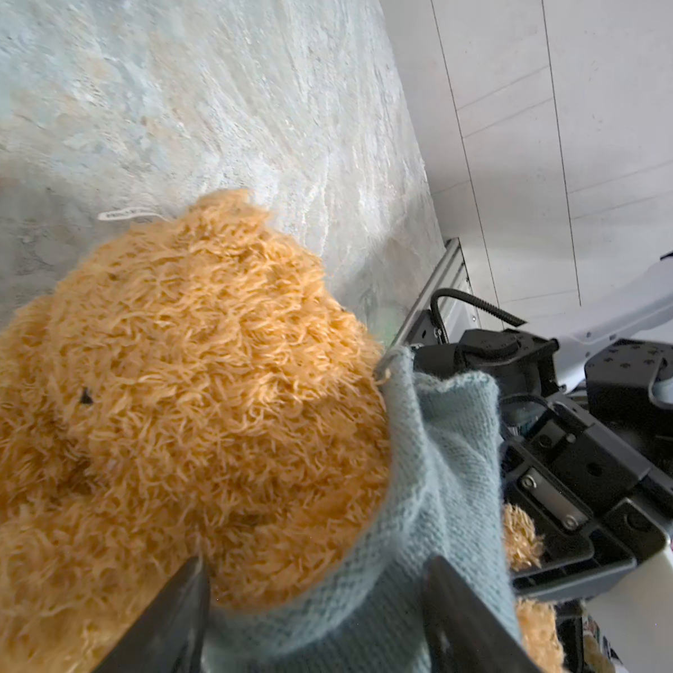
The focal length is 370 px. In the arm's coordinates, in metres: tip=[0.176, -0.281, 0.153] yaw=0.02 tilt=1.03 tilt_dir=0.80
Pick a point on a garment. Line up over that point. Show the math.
Garment: at (353, 625)
Going straight down, the gripper lands at: (310, 576)
Offset right in the picture ≈ -0.004 m
Offset up in the picture ≈ -0.006 m
Picture right, in the arm's axes = (cos(yaw), sin(yaw)) = (cos(0.02), sin(0.02)) = (1.000, 0.020)
Picture up, in the arm's axes = (-sin(yaw), cos(yaw)) = (-0.020, 1.000)
Move = offset right × picture right + offset up × picture up = -0.004 × (1.000, 0.020) + (-0.006) × (-0.020, 1.000) = (-0.004, -0.006) m
Target = tip + move = (0.176, -0.281) + (-0.004, -0.006) = (0.172, -0.287) m
Length of the move = √((-0.004)² + (-0.006)²) = 0.007 m
Lined up before the move (within 0.02 m)? 0.007 < 0.02, so yes
